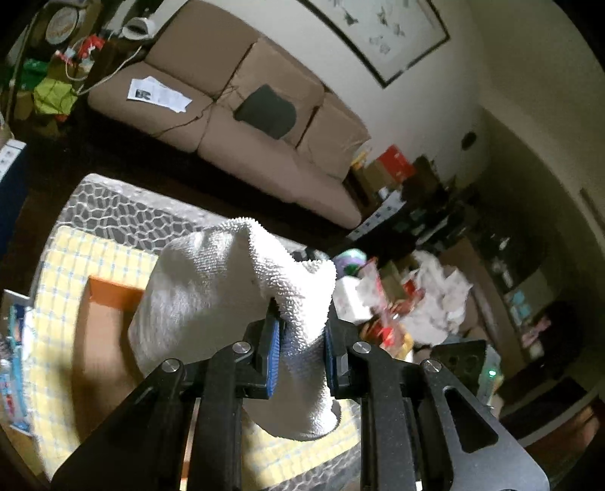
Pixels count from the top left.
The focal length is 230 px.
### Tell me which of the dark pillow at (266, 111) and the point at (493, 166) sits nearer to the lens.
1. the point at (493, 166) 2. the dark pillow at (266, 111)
2

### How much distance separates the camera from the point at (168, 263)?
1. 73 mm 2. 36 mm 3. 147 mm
3

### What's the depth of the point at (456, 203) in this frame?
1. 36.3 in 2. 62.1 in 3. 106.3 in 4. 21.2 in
3

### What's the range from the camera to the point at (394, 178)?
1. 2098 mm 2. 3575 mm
1

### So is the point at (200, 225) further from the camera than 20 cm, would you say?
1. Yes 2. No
1

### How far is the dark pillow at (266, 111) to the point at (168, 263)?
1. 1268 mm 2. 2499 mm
1

